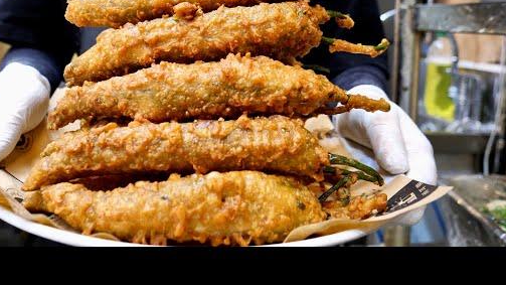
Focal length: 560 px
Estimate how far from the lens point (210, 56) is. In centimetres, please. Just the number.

40.7

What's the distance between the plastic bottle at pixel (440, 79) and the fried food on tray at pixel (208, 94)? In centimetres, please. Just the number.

70.7

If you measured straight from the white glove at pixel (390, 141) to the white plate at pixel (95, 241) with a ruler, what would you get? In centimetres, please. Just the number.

24.0

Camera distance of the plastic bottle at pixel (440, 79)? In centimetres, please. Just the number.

97.0

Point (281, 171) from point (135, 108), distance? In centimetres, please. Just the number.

11.1

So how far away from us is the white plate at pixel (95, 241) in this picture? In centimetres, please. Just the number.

33.6

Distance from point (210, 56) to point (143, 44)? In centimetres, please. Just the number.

5.0

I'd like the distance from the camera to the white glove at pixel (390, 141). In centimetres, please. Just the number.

43.9

